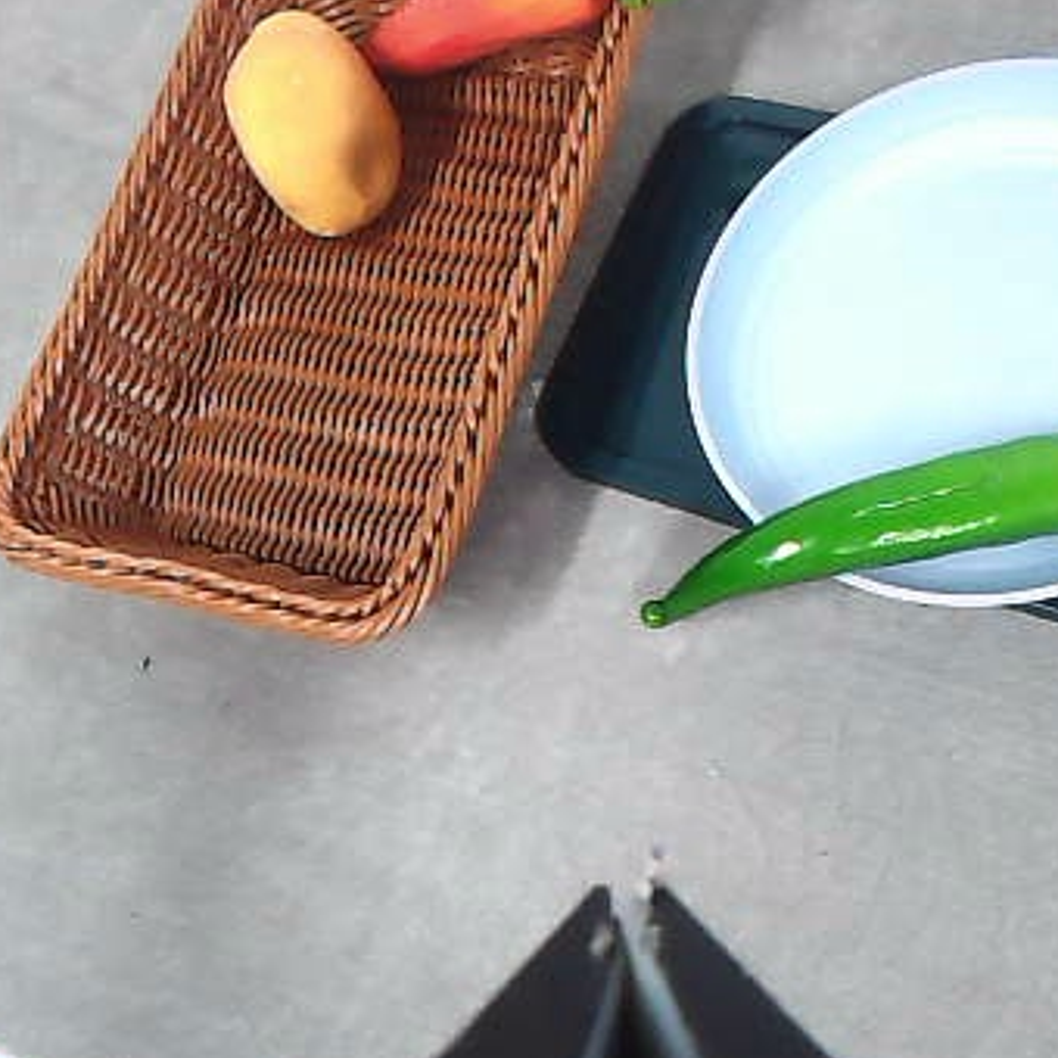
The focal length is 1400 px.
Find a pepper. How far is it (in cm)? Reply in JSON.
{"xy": [916, 521], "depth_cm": 42.4}
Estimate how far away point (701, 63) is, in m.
0.554
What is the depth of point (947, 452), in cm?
46.7
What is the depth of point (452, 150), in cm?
56.0
